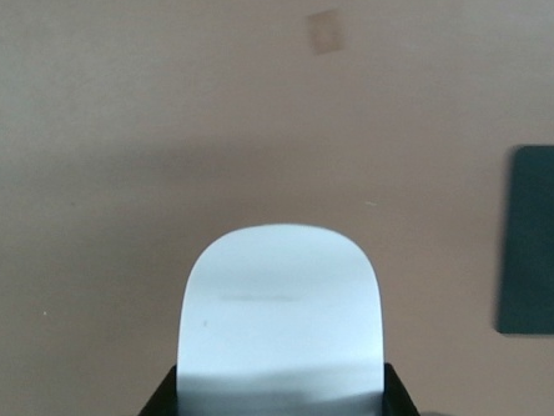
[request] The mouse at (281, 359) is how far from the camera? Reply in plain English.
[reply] Estimated at 140 millimetres.
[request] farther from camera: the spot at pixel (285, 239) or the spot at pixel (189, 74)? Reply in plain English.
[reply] The spot at pixel (189, 74), it's more distant.
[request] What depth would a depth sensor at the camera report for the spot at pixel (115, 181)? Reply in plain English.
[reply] 412 millimetres.
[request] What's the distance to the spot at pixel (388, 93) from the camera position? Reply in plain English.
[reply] Around 363 millimetres.
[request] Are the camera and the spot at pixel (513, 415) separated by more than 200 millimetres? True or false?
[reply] true
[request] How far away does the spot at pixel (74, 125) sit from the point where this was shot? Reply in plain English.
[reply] I'd estimate 405 millimetres.
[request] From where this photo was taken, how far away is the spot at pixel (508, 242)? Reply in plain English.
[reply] The spot at pixel (508, 242) sits about 378 millimetres away.
